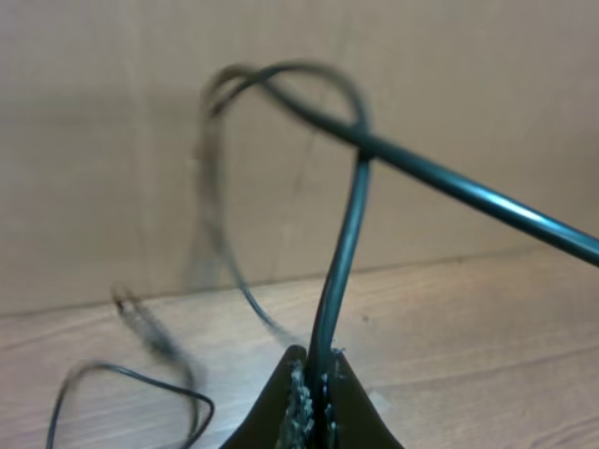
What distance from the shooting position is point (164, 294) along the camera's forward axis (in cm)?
49.7

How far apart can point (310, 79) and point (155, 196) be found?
0.169m

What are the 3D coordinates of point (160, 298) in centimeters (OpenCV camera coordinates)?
(-16.6, 8.9, 49.5)

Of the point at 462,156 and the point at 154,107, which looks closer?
the point at 154,107

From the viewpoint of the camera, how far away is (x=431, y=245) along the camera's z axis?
22.09 inches

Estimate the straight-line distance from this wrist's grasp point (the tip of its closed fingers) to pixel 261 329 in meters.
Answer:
0.414

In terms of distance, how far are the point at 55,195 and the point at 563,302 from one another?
68.3 cm

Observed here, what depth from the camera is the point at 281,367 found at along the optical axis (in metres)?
0.081

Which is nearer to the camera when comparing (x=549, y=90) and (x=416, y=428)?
(x=549, y=90)

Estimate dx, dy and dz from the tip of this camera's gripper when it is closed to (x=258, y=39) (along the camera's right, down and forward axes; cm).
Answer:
(-3.0, -15.4, 16.8)

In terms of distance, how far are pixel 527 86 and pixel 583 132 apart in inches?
5.28

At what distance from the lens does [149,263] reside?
0.439 meters

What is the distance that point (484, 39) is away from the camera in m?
0.300

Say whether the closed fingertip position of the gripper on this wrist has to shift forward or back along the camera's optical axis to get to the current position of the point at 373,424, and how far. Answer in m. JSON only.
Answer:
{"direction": "back", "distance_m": 0.035}

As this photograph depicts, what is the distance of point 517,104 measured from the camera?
0.367 m

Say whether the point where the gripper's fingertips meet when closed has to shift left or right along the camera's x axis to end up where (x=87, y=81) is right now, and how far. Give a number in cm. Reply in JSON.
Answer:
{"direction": "left", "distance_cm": 13.7}

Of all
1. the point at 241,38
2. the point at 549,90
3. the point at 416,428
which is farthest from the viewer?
the point at 416,428

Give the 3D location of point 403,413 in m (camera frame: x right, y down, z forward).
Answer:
(0.122, 0.222, 0.467)

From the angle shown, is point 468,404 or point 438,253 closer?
point 468,404

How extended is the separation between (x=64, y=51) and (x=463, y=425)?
0.529 metres

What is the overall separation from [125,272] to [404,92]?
0.334 meters

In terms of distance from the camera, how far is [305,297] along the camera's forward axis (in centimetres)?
53.2

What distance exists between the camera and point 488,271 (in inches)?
24.22

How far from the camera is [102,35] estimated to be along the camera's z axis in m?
0.241

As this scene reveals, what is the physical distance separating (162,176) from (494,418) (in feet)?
1.545

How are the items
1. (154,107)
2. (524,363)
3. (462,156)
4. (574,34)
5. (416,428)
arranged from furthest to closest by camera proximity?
(524,363), (416,428), (462,156), (574,34), (154,107)

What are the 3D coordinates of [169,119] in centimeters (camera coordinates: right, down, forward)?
(-9.4, -7.6, 29.8)
